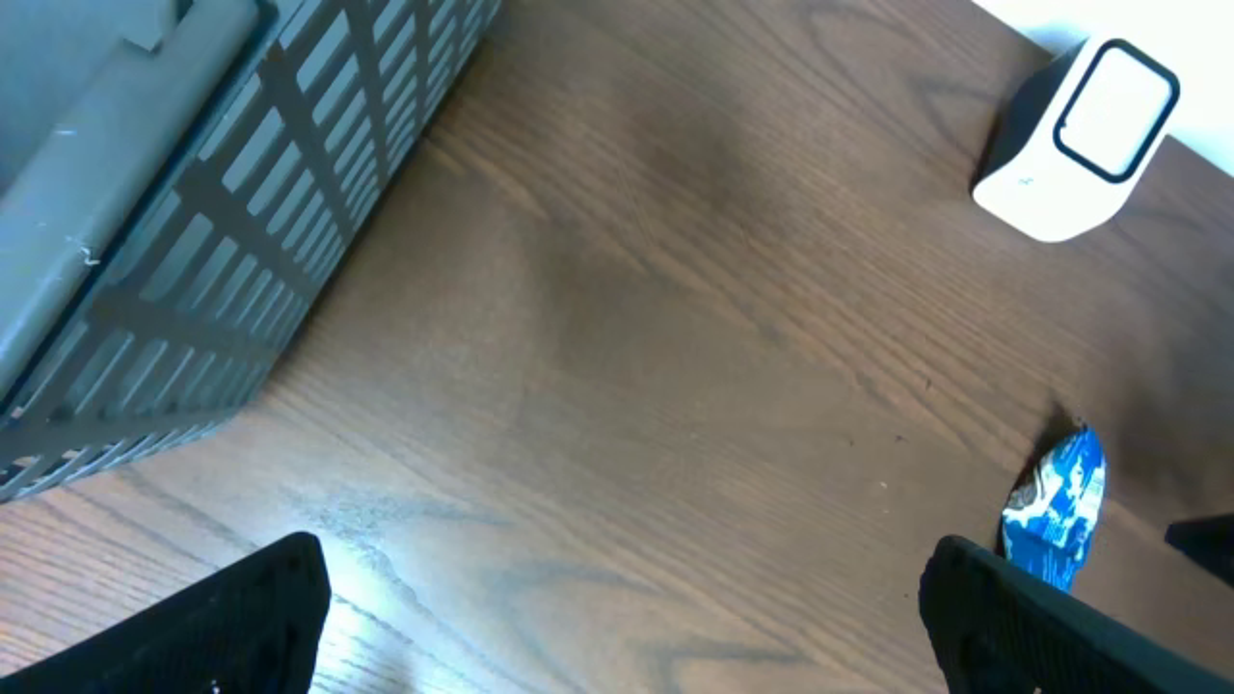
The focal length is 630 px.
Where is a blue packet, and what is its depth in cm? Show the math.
Position in the image: (1051, 509)
Edges: (1024, 484), (1095, 519)
Apparent size = sqrt((1095 - 1024)**2 + (519 - 484)**2) = 79 px
True size ~ 5.9 cm
Depth = focal length * true size / apparent size = 630 * 5.9 / 79 = 47.1 cm
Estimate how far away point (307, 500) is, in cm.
36.3
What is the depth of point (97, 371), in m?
0.163
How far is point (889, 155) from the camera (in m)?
0.480
